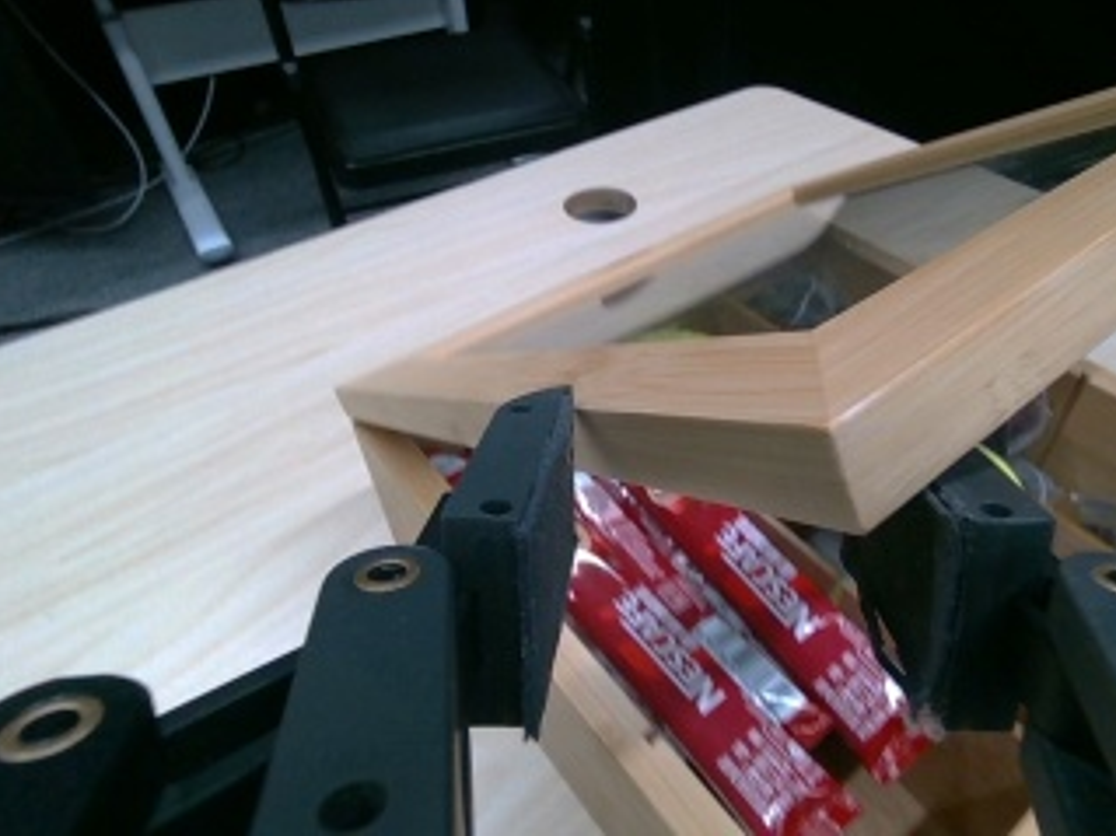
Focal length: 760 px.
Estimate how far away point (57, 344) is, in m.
0.410
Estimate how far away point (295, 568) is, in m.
0.305
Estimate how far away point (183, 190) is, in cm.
179.5
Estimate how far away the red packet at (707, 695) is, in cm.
19.2
